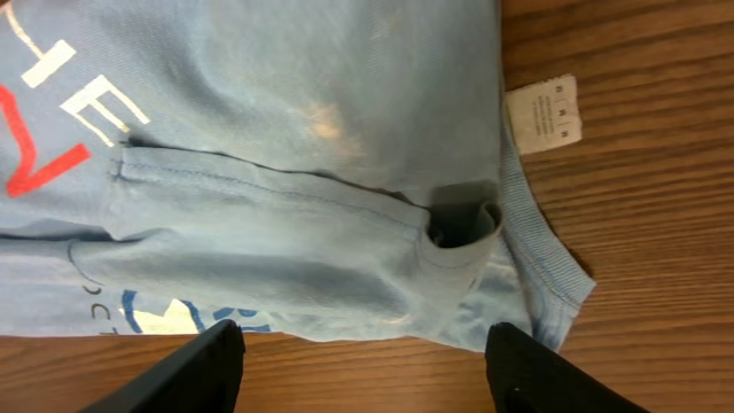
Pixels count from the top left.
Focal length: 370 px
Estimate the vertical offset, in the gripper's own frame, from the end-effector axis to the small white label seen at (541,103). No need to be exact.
up 5 cm
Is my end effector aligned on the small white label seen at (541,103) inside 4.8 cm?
nope
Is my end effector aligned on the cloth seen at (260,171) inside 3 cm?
nope
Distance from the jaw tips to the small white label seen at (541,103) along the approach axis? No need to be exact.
about 7 cm
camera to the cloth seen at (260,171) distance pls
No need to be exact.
about 15 cm
